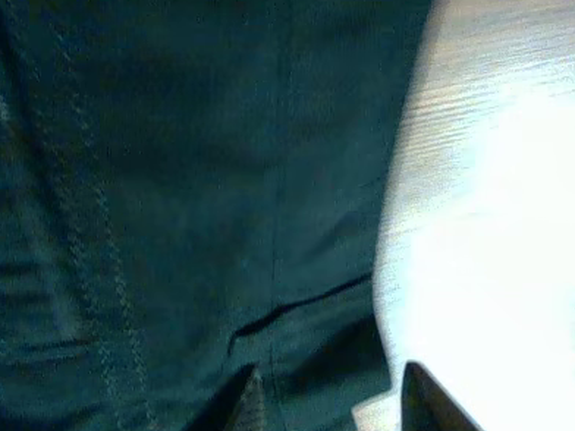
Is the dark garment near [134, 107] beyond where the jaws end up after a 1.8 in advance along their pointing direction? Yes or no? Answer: yes
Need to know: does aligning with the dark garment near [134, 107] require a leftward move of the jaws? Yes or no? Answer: yes
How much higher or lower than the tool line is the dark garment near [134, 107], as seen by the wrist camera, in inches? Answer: Just 1.6 in up.
